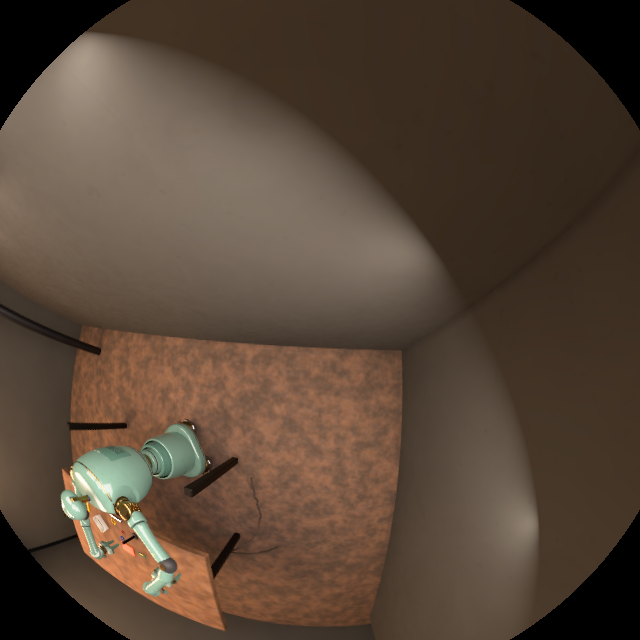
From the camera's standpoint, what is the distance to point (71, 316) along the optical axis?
4.911 feet

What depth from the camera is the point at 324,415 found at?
5.576 feet

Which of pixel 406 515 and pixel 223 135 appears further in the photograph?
pixel 406 515

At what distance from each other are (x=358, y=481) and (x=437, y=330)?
4.465ft

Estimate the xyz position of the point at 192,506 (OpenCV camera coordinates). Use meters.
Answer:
(-1.208, 1.766, 1.352)

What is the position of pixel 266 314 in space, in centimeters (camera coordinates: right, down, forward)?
(-28.0, -2.9, 115.0)

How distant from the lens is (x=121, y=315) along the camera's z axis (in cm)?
131.6

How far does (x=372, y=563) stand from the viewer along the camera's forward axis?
1173 millimetres

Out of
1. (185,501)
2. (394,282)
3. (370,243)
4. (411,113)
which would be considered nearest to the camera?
(411,113)

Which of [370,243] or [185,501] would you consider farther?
[185,501]

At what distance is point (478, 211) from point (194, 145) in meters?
0.622

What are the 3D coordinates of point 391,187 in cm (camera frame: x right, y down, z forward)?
(14.6, -27.0, 38.6)

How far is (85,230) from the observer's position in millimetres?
416

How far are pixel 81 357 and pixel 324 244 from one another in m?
3.542

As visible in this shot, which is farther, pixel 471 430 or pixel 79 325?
pixel 79 325

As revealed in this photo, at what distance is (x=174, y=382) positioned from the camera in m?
1.755

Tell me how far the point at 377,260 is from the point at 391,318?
54.0cm

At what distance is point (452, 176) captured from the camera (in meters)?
0.327

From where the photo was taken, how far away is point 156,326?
155.1 centimetres

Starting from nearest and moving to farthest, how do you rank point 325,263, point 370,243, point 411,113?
1. point 411,113
2. point 370,243
3. point 325,263

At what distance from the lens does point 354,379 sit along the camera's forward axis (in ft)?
5.894

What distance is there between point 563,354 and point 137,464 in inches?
74.18

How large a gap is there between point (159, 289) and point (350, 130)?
103.0 centimetres
